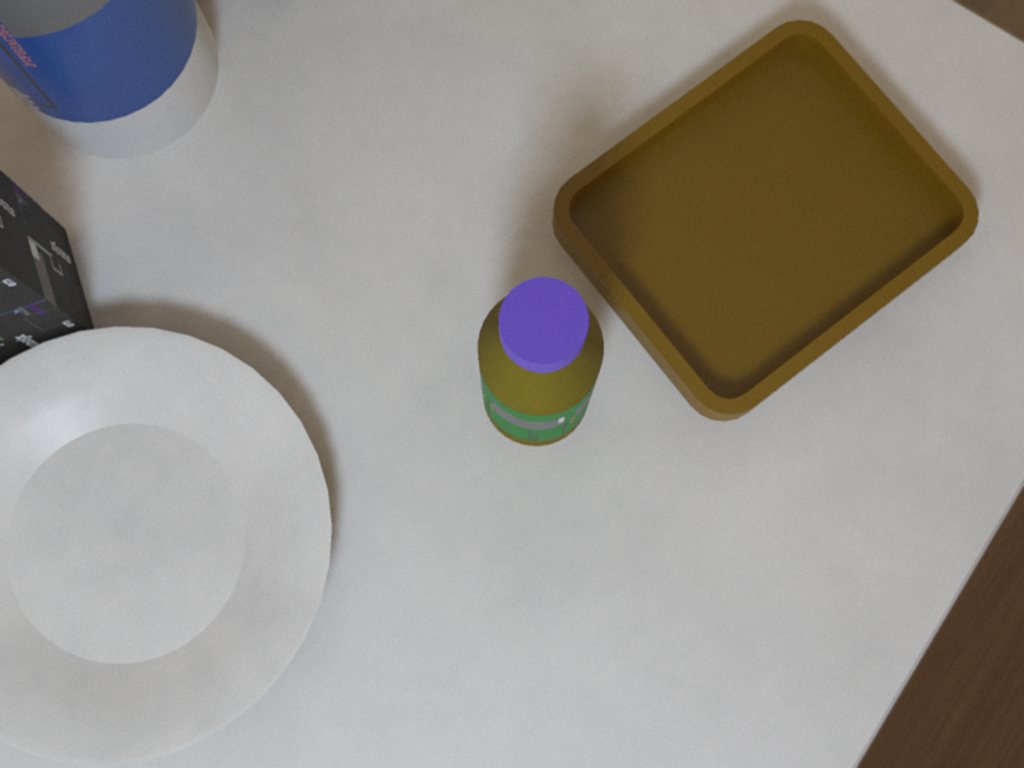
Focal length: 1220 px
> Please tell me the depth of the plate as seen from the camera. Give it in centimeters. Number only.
51.6
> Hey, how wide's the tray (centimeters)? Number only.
15.6
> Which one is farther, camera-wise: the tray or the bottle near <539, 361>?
tray
